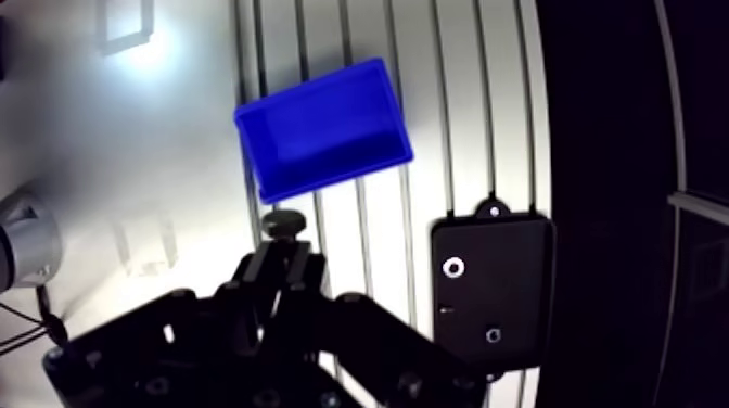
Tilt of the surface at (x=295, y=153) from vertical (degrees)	89
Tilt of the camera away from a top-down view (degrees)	10
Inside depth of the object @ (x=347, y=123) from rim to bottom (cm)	6.7
